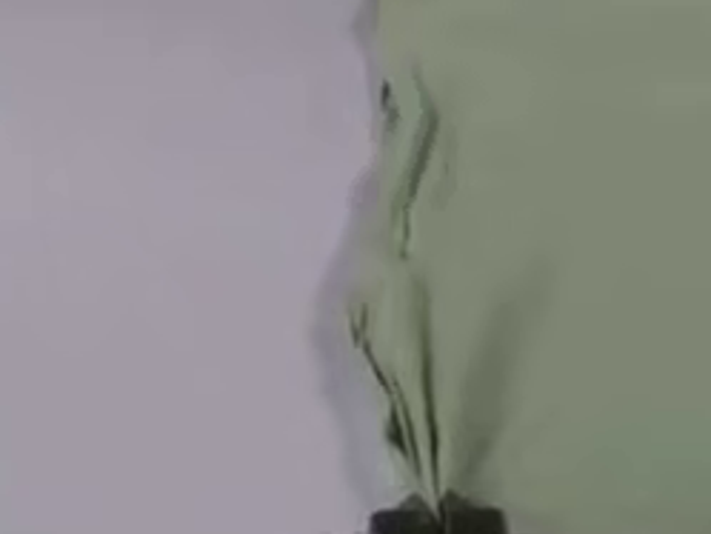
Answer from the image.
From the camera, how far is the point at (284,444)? Looks like 0.286 meters.
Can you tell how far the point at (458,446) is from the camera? Depth: 0.285 meters.
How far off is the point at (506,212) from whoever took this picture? Around 0.376 meters.
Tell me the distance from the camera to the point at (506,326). About 0.326 meters.
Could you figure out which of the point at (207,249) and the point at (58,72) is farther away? The point at (58,72) lies farther out.
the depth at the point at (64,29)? Depth: 0.504 meters.
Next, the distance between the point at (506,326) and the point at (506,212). roughly 0.066 meters
